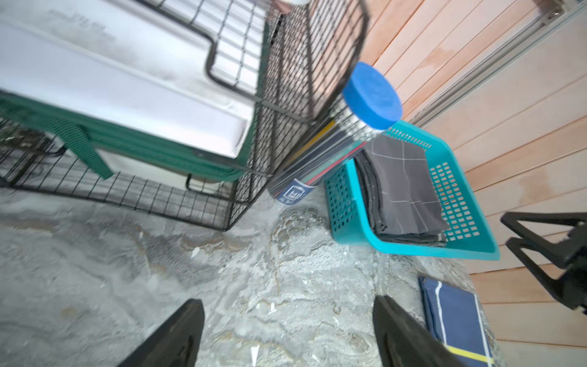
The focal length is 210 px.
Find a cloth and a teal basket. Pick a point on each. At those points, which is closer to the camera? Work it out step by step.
Cloth: pixel (410, 210), depth ≈ 36.3 cm
Teal basket: pixel (471, 242), depth ≈ 41.1 cm
Comparison: 36.3 < 41.1
Closer: cloth
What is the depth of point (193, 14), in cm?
12.2
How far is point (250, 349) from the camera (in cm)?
23.7
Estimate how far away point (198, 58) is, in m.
0.13
